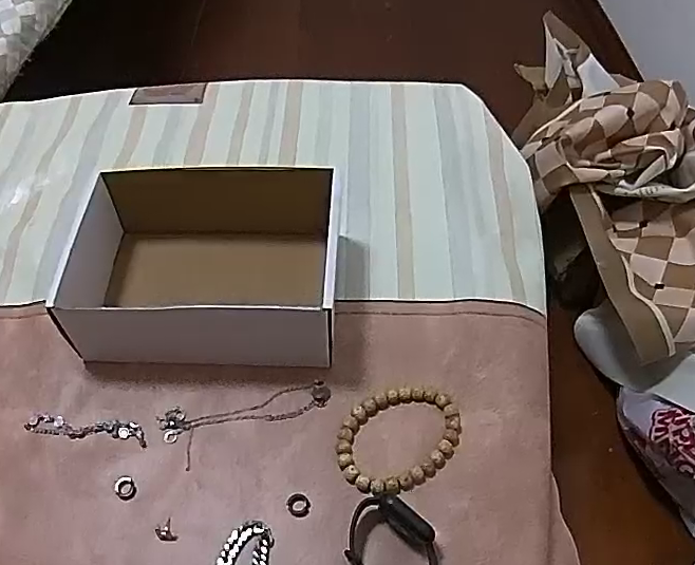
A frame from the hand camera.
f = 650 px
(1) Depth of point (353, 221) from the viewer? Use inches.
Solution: 20.1
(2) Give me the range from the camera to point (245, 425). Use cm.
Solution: 40.8
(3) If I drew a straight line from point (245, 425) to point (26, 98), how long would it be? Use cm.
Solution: 127.2
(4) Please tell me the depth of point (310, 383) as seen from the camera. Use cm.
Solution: 42.5
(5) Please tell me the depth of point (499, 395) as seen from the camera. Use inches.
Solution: 16.6
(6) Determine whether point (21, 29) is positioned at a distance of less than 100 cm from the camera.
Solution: Yes.
